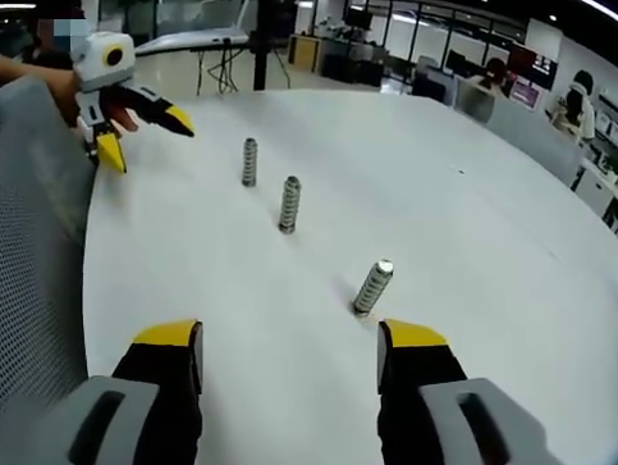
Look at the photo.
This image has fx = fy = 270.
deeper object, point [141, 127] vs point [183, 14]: point [183, 14]
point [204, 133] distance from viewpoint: 42 cm
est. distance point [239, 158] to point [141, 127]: 24 cm
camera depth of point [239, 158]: 37 cm
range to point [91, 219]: 23 cm
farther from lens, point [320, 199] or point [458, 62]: point [458, 62]
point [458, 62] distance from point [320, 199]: 529 cm
